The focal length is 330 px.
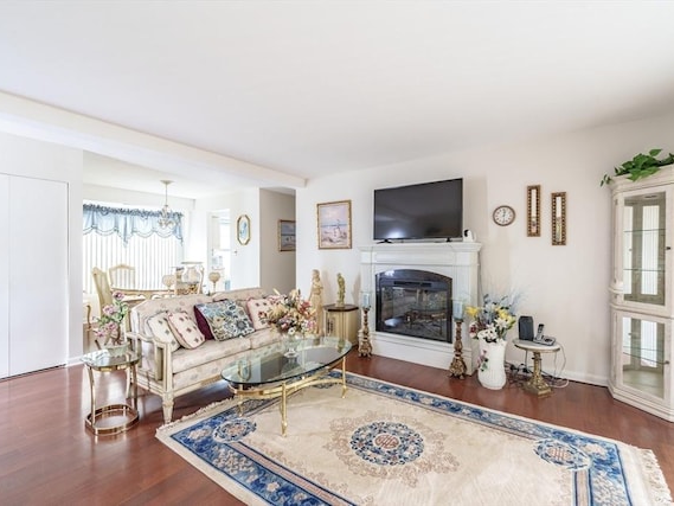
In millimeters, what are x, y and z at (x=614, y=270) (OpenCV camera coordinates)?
(2540, 162, 2931)

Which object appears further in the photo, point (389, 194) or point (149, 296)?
point (149, 296)

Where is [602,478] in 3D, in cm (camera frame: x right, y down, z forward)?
(153, 129, 185)

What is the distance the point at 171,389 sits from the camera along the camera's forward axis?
8.57 ft

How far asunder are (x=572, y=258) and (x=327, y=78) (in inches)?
115

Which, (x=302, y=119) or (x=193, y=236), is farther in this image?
(x=193, y=236)

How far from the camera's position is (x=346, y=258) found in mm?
4970

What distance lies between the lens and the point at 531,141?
3.43 metres

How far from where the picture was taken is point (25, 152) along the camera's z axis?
12.2ft

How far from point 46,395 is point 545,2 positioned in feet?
15.5

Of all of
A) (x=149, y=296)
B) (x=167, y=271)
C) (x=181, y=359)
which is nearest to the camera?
(x=181, y=359)

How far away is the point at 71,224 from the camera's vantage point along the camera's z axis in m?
4.07

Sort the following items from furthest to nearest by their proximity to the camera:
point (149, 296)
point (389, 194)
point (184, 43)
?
point (149, 296), point (389, 194), point (184, 43)

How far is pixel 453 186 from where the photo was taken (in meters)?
3.74

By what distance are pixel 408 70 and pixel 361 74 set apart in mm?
303

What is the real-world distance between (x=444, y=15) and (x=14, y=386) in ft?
15.7

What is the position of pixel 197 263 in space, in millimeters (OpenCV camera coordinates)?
(-2825, 217, 6826)

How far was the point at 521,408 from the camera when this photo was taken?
2.70 meters

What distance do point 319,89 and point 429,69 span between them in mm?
786

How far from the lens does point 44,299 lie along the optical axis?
12.7 feet

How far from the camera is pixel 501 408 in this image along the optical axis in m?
2.71

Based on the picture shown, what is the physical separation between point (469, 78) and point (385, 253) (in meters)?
2.33

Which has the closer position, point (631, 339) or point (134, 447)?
point (134, 447)
